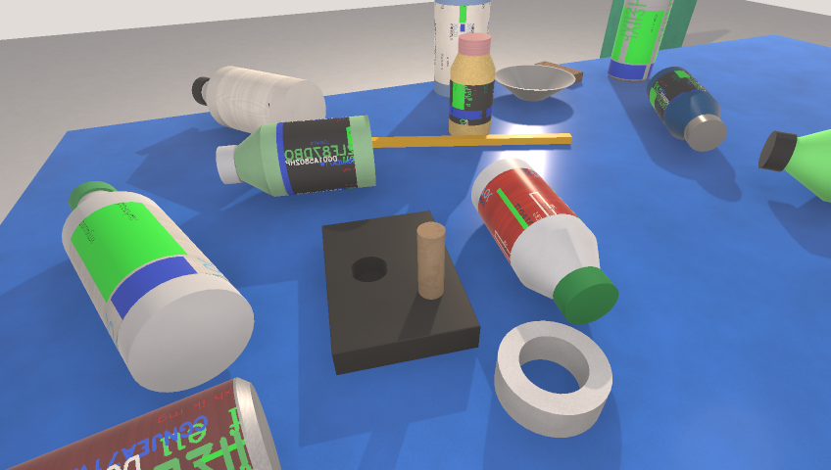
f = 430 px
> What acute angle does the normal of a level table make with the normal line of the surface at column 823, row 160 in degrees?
72
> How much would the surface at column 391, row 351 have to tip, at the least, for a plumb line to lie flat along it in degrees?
0
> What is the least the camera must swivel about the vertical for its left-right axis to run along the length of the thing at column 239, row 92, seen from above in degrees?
30
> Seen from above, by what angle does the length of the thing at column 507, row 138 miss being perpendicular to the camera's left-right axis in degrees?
89
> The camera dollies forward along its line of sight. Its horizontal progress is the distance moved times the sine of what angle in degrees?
52
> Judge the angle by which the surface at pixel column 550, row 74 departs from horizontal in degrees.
38
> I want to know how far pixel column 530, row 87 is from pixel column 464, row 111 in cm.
16.8
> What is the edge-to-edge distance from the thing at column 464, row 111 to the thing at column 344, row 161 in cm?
9.9
